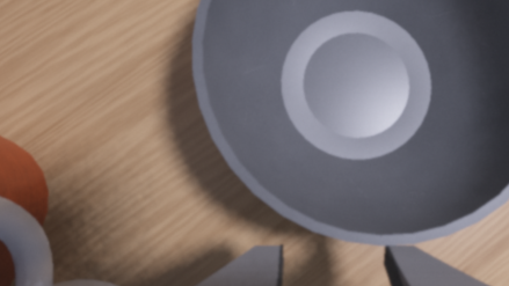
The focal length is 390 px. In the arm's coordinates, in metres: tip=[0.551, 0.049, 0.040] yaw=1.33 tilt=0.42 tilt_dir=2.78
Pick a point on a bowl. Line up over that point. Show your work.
Bowl: pixel (379, 59)
Spot straight below the gripper: (319, 233)
Error right in the image ≈ 0.025 m
Error up in the image ≈ 0.071 m
Image right, in the arm's axes = (cos(yaw), sin(yaw)) = (cos(1.33), sin(1.33)) = (0.238, 0.971)
Image up, in the arm's axes = (-sin(yaw), cos(yaw)) = (-0.971, 0.238)
Move = error right · image right + error up · image up = 0.025 · (0.238, 0.971) + 0.071 · (-0.971, 0.238) = (-0.063, 0.041) m
Goal = tip + move = (0.551, 0.049) + (-0.063, 0.041) = (0.488, 0.090) m
Length of the move = √((-0.063)² + 0.041²) = 0.075 m
Lined up before moving (within 0.02 m)? 0.075 ≥ 0.02, so no
